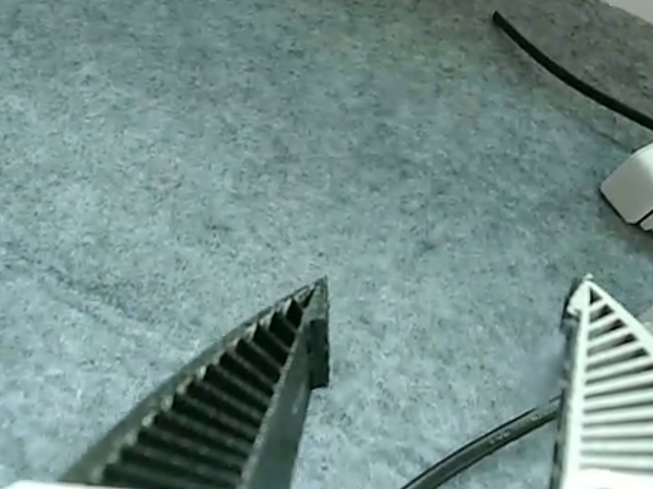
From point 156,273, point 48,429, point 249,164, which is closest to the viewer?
point 48,429

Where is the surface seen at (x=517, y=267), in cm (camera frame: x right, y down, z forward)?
(7.1, 0.9, 25.1)

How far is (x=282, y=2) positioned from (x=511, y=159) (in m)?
0.131

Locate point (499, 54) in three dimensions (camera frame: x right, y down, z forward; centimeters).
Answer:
(8.5, -9.4, 32.6)

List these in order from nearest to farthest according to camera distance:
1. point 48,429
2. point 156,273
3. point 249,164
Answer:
1. point 48,429
2. point 156,273
3. point 249,164

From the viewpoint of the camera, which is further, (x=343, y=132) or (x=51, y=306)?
(x=343, y=132)

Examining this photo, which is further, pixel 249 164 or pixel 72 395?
pixel 249 164

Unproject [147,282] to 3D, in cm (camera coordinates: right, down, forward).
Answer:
(-5.6, 1.2, 21.8)

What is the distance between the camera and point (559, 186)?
28.0 centimetres

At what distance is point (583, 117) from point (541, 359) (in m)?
0.136

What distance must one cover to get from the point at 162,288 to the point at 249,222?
39mm

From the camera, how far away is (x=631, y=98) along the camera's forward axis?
32.9 centimetres

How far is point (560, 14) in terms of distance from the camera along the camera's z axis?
360 mm

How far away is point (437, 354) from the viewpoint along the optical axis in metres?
0.223

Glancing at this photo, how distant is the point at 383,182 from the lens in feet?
0.861

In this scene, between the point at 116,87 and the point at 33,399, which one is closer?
the point at 33,399

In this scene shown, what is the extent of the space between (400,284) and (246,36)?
0.136 m

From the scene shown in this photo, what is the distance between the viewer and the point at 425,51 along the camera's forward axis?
0.316 metres

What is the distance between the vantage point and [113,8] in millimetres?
290

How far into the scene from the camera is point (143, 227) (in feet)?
0.756

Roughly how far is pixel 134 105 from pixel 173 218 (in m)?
0.055

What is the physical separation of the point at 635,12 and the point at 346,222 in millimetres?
248

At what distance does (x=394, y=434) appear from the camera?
205mm
